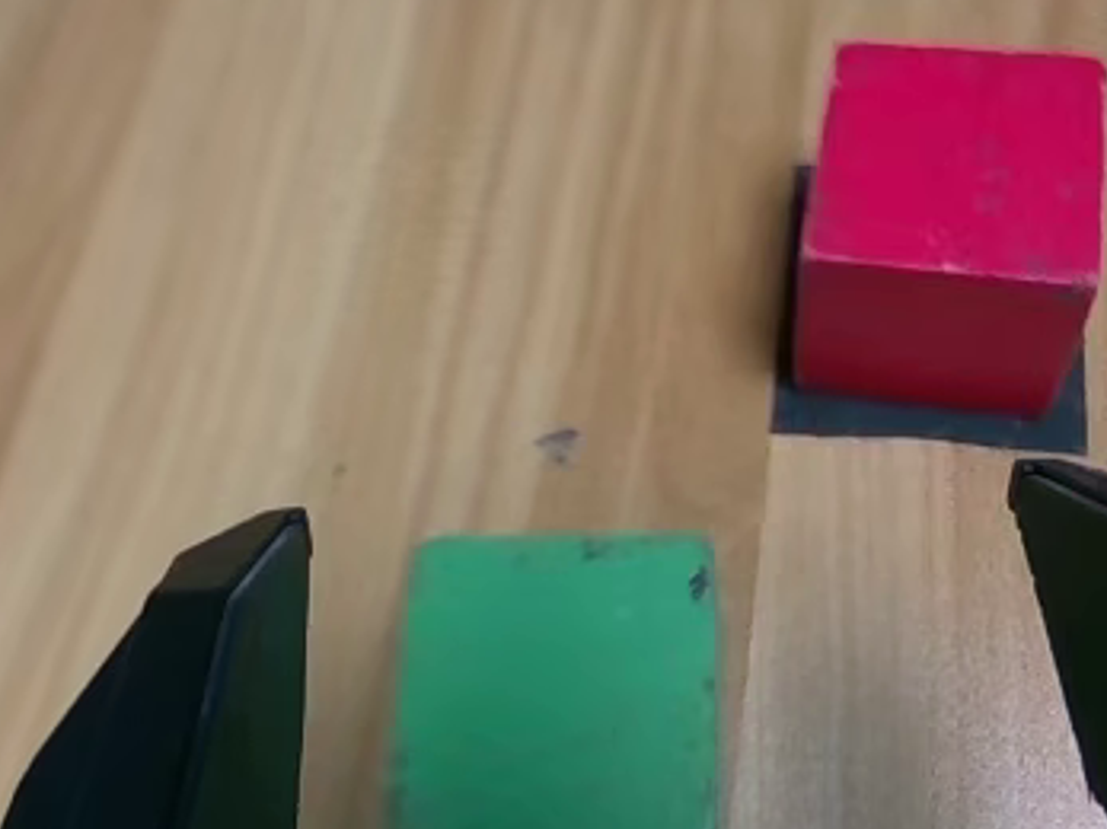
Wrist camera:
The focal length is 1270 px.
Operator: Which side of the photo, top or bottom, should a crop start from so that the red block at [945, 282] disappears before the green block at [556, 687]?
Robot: top
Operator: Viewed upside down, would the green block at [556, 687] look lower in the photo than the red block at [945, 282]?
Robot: no
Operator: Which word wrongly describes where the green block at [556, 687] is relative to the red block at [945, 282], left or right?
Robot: right
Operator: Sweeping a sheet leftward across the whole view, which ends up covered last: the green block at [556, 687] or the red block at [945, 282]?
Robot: the green block
